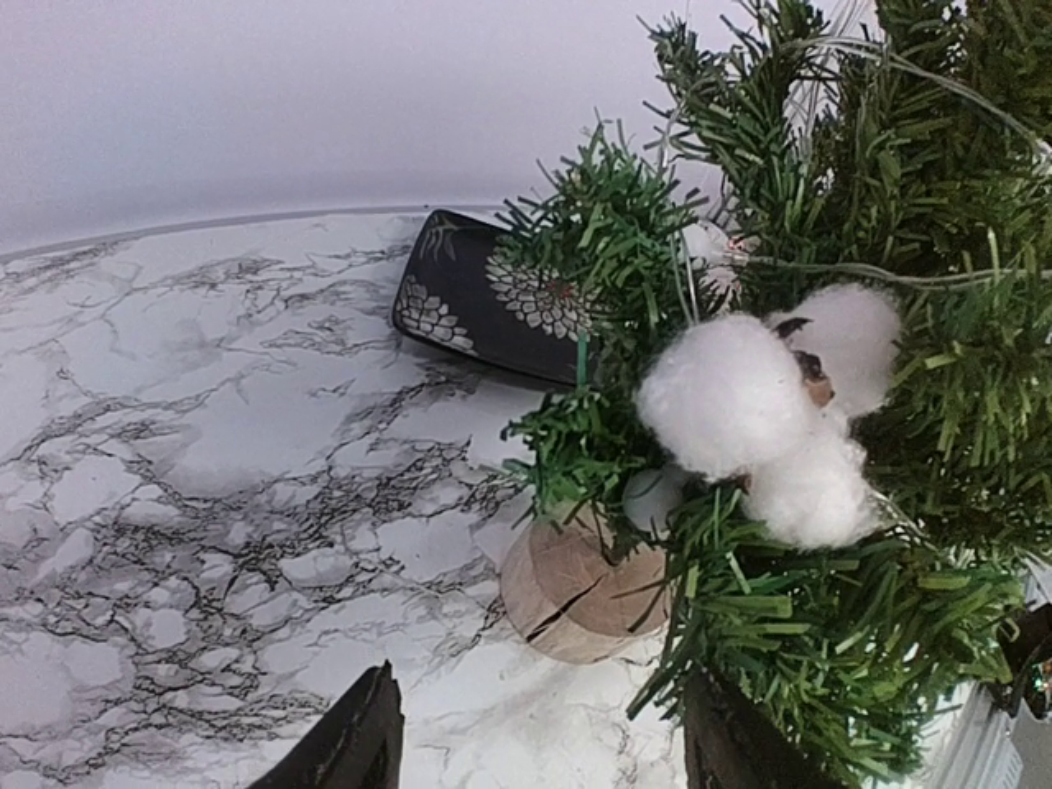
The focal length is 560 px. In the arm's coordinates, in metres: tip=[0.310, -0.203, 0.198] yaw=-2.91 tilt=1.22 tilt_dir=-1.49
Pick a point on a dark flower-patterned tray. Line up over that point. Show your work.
Dark flower-patterned tray: at (487, 311)
Going straight down, the gripper lands at: (398, 770)
Error right in the image ~ 0.024 m
Error up in the image ~ 0.345 m
Image right, in the arm's axes = (cos(yaw), sin(yaw)) = (cos(-2.91), sin(-2.91)) = (-0.973, -0.230)
Image up, in the arm's axes = (-sin(yaw), cos(yaw)) = (0.230, -0.973)
Move = error right * image right + error up * image up = 0.024 * (-0.973, -0.230) + 0.345 * (0.230, -0.973) = (0.056, -0.341) m
Target = tip + move = (0.310, -0.203) + (0.056, -0.341) = (0.366, -0.544) m
Distance to move = sqrt(0.056**2 + (-0.341)**2) = 0.346 m
Already lined up (within 0.02 m)? 0.346 >= 0.02, so no
